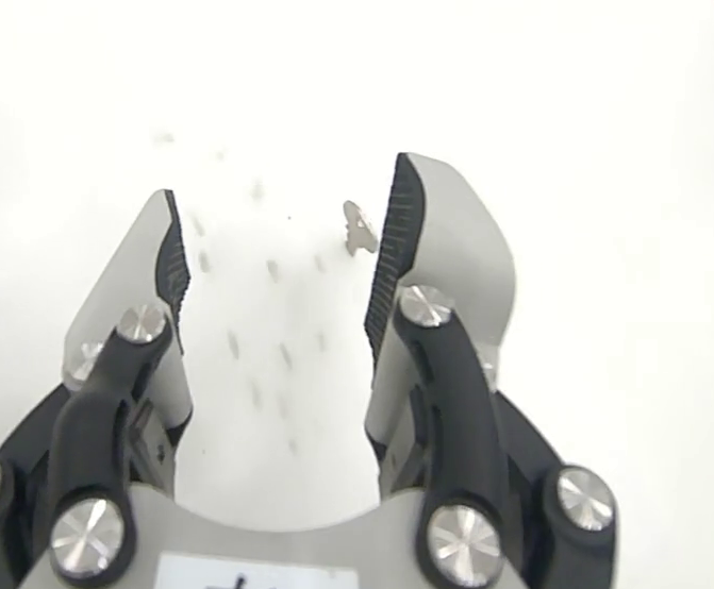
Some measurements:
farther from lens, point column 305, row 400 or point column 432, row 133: Point column 432, row 133.
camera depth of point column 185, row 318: 17cm.
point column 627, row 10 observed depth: 27cm.
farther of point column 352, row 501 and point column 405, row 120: Point column 405, row 120.
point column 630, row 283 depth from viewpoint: 23cm.
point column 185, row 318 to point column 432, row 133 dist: 13cm.
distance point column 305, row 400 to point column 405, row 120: 12cm.
